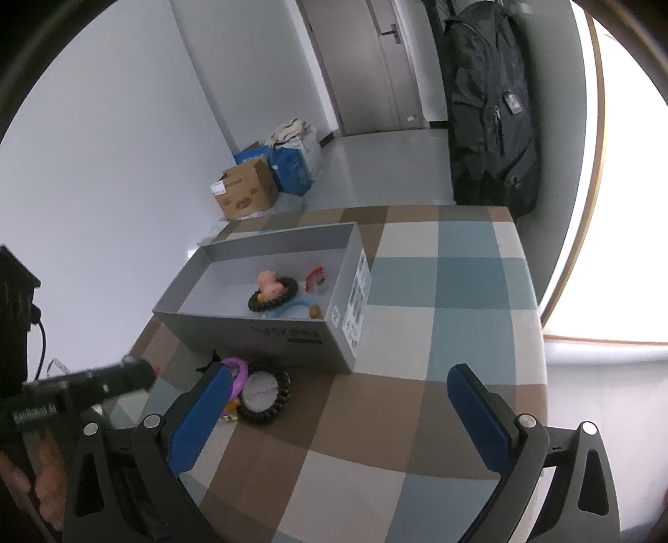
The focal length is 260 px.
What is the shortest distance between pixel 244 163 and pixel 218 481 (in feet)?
4.349

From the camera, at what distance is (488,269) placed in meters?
0.206

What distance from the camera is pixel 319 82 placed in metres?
1.846

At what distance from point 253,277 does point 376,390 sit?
7.12 inches

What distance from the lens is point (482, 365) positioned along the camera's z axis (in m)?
0.152

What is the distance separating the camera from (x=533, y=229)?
389mm

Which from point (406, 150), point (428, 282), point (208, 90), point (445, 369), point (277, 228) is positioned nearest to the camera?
point (445, 369)

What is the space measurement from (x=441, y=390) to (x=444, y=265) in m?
0.120

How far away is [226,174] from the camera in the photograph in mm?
1135

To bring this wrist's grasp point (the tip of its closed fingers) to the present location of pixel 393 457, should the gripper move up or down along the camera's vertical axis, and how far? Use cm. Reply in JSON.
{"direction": "down", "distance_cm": 6.4}

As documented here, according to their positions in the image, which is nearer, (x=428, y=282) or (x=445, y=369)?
(x=445, y=369)

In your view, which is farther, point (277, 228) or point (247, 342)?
point (277, 228)

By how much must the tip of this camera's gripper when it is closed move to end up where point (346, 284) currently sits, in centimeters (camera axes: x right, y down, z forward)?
(0.3, -4.0, 4.0)

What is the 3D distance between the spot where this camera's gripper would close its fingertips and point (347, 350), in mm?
38

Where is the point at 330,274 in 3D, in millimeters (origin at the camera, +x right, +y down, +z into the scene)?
(-10, -15, 241)

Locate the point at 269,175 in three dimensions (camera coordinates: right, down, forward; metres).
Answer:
(-0.350, -0.560, 1.137)

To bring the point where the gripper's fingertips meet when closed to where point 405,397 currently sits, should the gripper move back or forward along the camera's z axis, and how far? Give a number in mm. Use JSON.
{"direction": "forward", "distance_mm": 26}

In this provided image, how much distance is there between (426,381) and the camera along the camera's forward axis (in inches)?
6.24

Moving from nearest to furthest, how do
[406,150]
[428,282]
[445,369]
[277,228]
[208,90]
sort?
[445,369], [428,282], [277,228], [208,90], [406,150]

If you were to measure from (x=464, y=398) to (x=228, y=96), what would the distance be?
5.559 ft

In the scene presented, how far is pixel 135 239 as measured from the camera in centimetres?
80.4

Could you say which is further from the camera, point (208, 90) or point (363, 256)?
point (208, 90)

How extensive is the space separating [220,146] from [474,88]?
50.66 inches

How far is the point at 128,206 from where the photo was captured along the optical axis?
0.742 meters

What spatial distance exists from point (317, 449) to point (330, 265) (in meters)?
0.155

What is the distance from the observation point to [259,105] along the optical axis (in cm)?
132.6

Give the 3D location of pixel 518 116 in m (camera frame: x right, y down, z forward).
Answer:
(0.273, -0.267, 0.256)
